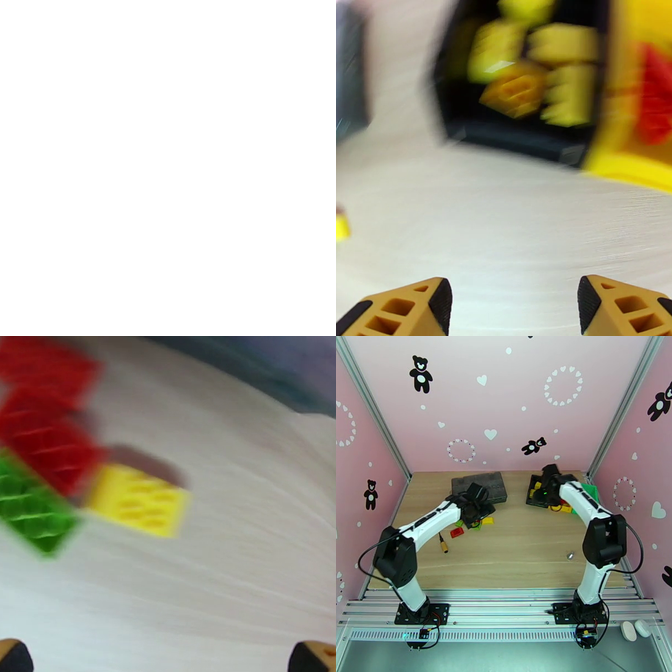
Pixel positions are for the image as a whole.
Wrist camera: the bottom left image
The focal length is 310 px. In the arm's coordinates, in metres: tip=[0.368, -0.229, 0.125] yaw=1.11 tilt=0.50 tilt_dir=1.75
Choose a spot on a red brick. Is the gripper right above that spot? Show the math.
Red brick: pixel (45, 439)
Where the gripper would land: (87, 554)
Error right in the picture ≈ -0.025 m
Error up in the picture ≈ 0.073 m
Picture right, in the arm's axes = (cos(yaw), sin(yaw)) = (cos(1.11), sin(1.11)) = (0.445, 0.896)
Picture up, in the arm's axes = (-sin(yaw), cos(yaw)) = (-0.896, 0.445)
Move = error right × picture right + error up × picture up = -0.025 × (0.445, 0.896) + 0.073 × (-0.896, 0.445) = (-0.077, 0.010) m
Goal = tip + move = (0.368, -0.229) + (-0.077, 0.010) = (0.291, -0.219) m
Length of the move = √((-0.077)² + 0.010²) = 0.078 m
Lined up (within 0.02 m)? 0.078 ≥ 0.02, so no
